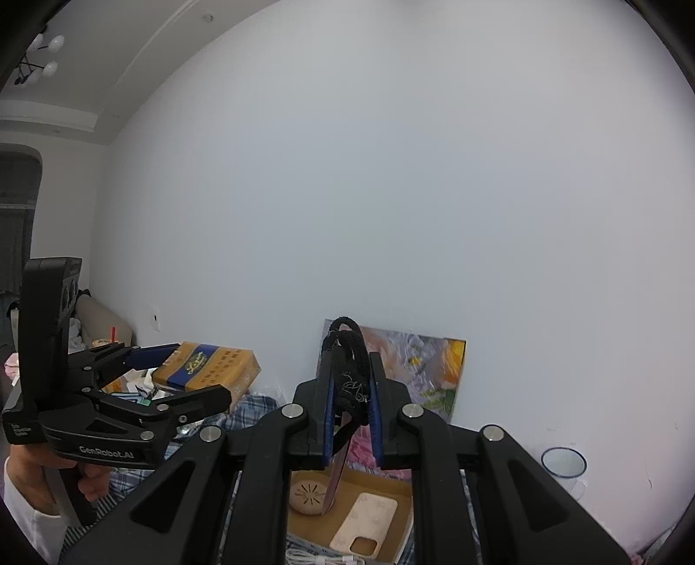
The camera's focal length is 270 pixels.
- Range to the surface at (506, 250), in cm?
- 43.1 centimetres, roughly.
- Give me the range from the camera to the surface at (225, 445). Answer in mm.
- Close to 62 millimetres.
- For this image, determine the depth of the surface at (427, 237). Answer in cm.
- Its depth is about 49.4 centimetres.
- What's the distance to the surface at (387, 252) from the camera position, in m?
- I'd estimate 0.525 metres.
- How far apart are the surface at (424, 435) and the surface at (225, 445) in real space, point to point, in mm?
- I'd say 57 millimetres.
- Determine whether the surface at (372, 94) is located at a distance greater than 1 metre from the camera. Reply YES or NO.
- NO
